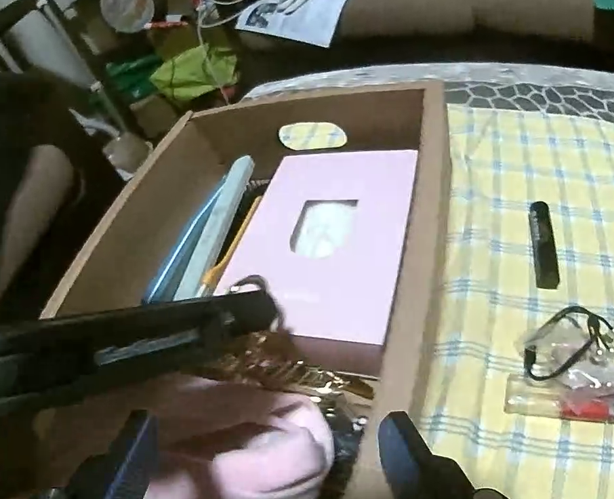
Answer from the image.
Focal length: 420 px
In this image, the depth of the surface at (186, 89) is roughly 123.8 cm.
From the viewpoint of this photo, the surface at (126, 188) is 30.8 cm away.
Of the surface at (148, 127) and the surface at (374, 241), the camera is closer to the surface at (374, 241).
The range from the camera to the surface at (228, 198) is 32.9 cm.
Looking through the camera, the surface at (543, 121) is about 36.4 cm away.
